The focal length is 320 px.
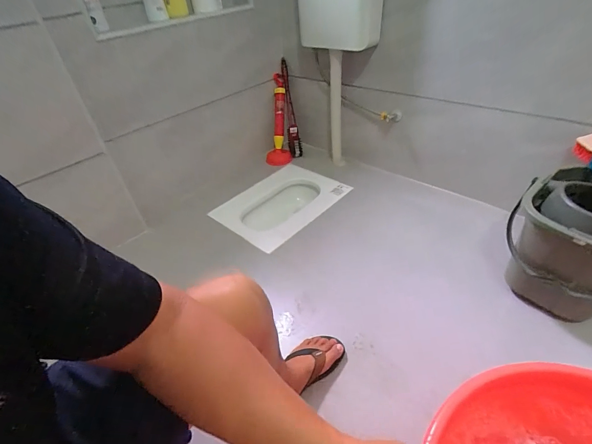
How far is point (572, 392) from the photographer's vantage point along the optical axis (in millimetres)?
613

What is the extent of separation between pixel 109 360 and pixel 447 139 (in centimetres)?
144.6

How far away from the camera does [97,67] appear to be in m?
1.073

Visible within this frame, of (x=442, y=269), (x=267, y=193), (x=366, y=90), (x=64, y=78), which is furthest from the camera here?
(x=267, y=193)

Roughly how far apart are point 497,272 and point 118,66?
1.480 m

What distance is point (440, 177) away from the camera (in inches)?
60.80

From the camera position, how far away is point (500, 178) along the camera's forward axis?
1.379 meters

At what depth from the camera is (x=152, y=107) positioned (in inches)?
49.58

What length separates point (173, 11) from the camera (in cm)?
115.7

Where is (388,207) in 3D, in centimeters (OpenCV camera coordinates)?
(41.2, -6.2, 140.6)

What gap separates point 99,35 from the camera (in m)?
1.071

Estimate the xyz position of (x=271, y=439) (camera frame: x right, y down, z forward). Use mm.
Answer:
(-24, 212, 309)

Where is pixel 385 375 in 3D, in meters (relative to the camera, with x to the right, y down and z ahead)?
(0.231, 0.398, 0.823)

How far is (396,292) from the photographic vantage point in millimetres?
1015

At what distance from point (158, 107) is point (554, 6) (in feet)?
4.402

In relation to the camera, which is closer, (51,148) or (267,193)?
(51,148)

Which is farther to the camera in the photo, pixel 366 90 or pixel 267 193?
pixel 267 193

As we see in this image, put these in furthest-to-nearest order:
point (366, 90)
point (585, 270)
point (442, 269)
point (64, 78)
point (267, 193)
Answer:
point (267, 193) → point (366, 90) → point (442, 269) → point (64, 78) → point (585, 270)

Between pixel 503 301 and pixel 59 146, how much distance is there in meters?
1.422

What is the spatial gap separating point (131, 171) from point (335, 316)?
1.036 metres

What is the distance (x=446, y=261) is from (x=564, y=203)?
0.447 meters

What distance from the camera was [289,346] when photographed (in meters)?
0.878

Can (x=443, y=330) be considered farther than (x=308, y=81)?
No
